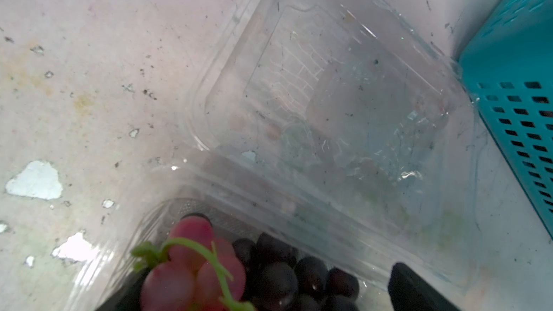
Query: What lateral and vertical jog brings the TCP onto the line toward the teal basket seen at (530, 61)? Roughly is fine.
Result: Right by 15 cm and up by 6 cm
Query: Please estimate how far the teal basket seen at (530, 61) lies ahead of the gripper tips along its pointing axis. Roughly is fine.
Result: 8 cm
